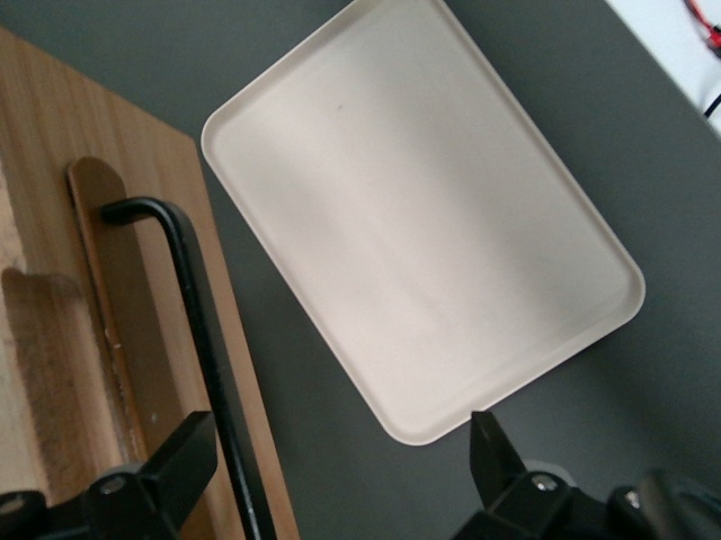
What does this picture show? A pale, rounded rectangular tray lies on a dark grey surface beside a wooden object with a black handle, with black gripper parts at the bottom edge.
How far off is the spot at (x=42, y=271) from whoever took this picture, in metres? 0.139
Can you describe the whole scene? An empty off-white tray with a raised rim lies at an angle on a dark grey surface. To its left is a light brown wooden piece with carved recesses and a long black bar handle. Black gripper parts reach in along the bottom, and a bit of red and black wiring shows on a white area in the top right corner.
